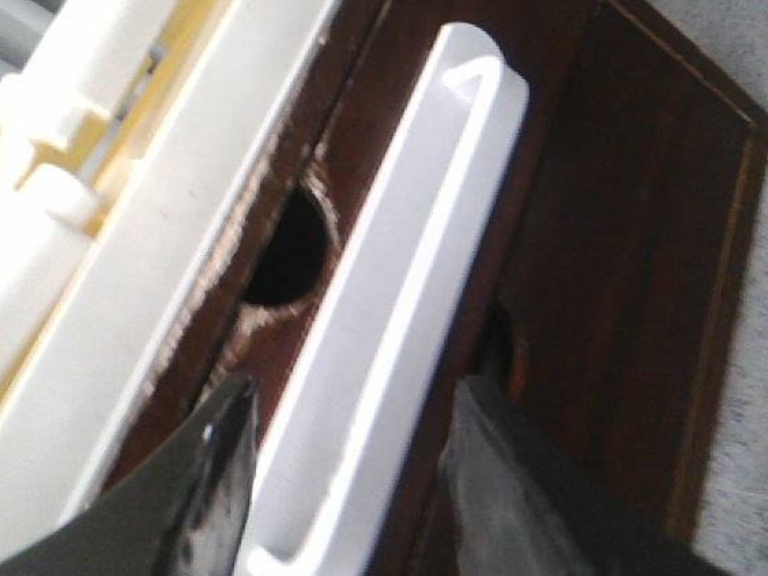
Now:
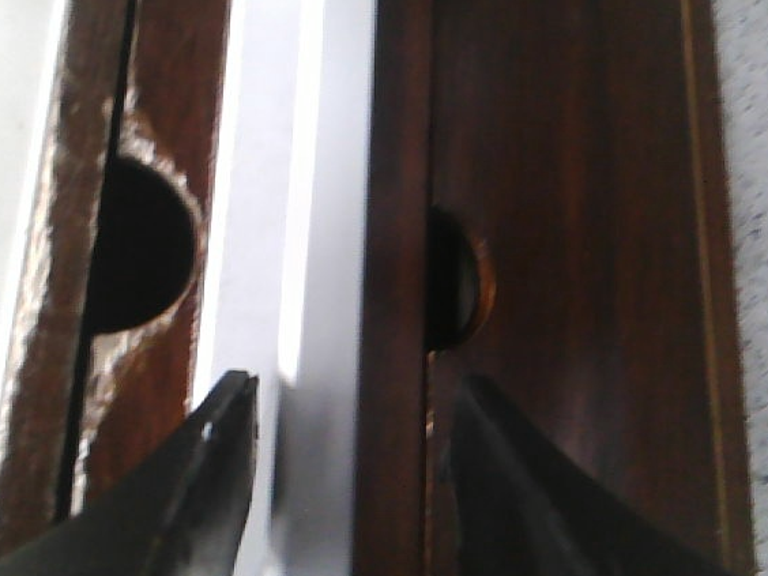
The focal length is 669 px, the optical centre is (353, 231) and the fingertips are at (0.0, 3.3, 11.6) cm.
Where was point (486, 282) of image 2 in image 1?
[520, 376]
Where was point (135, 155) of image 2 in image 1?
[310, 187]
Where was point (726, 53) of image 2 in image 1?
[755, 266]
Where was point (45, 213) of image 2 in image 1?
[244, 207]
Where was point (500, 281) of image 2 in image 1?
[530, 378]
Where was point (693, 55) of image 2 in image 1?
[729, 256]
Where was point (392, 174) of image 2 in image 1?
[478, 268]
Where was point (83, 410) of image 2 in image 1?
[221, 352]
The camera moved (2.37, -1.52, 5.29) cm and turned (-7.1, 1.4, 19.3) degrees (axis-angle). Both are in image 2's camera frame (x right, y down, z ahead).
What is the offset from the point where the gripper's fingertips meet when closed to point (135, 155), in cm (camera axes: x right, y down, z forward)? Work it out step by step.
Match in image 1: (310, 187)
Lens distortion: small
Corrected for the turn = (310, 187) rotated by (7.1, -1.4, -19.3) degrees = (267, 124)
Disparity in x = 267 − 135 = 132 px
Pixels from centre = 267 − 353 = -86 px
Depth = (focal length × move right − pixels from centre × move ahead) / disparity = (669 × 2.37 − (-86) × 5.29) / 132 = (1585.53 − (-454.94)) / 132 = 2040.47 / 132 = 15.5 cm
Right of the camera = (x − centre x) × depth / focal length = (135 − 353) × 15.5 / 669 = -5.1 cm
Down from the camera = (y − centre y) × depth / focal length = (155 − 231) × 15.5 / 669 = -1.8 cm
Offset = (right, down, depth) − fingertips = (-5.1, -1.8, 15.5) − (0.0, 3.3, 11.6) = (-5.1, -5.1, 3.9) cm
Between the fingers? no
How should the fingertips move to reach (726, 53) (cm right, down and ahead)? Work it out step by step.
Match in image 1: (755, 266)
Lens distortion: small, but there's too little parallax to triangulate reliably
Estimated depth ≈ 24.1 cm
Right of the camera ≈ 13.3 cm
Down from the camera ≈ -6.3 cm
Offset = (right, down, depth) − fingertips = (13.3, -6.3, 24.1) − (0.0, 3.3, 11.6) = (13.3, -9.6, 12.5) cm
Between the fingers? no
